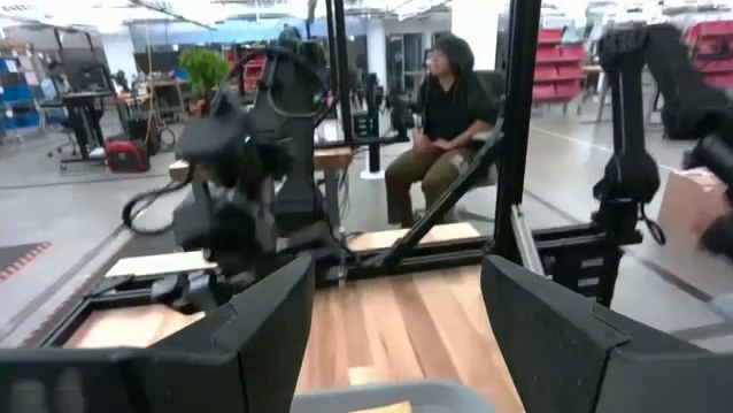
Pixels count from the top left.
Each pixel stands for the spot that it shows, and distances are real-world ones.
range the spot at pixel (478, 313) to the spot at pixel (534, 174) - 359.2 centimeters
3D dist the spot at pixel (303, 108) to the spot at pixel (432, 396) - 42.3 centimeters
the spot at pixel (475, 301) z distance from camera - 58.2 centimeters
estimated 3D distance, the spot at pixel (475, 301) to the spot at pixel (265, 108) - 42.2 centimeters
the spot at pixel (550, 166) camera range - 396.6 centimeters
proximity winner the spot at pixel (432, 396) vs the spot at pixel (534, 174) - The spot at pixel (432, 396)
